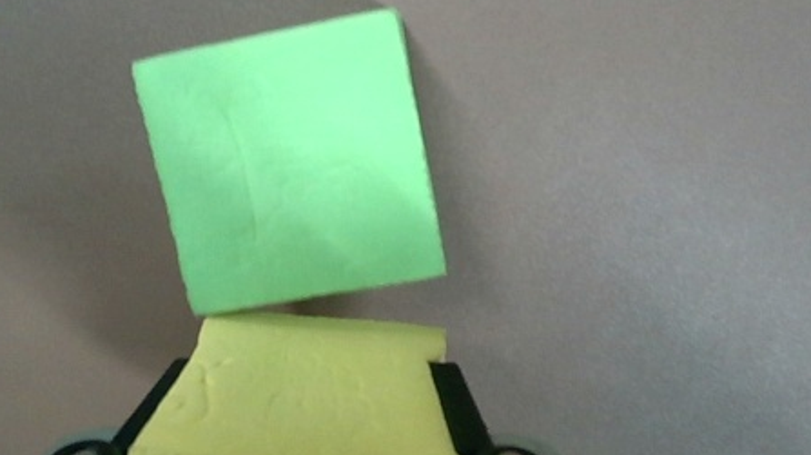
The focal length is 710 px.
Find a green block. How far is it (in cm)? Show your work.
Position in the image: (283, 131)
Endpoints: (265, 35), (313, 295)
Span in the image = √((313 − 265)² + (295 − 35)²) = 264 px
Physical span ≈ 5.8 cm
Depth = focal length × physical span / span in the image = 710 × 5.8 / 264 = 15.6 cm
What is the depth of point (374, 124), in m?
0.152
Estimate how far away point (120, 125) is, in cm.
21.4
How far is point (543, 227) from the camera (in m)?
0.216
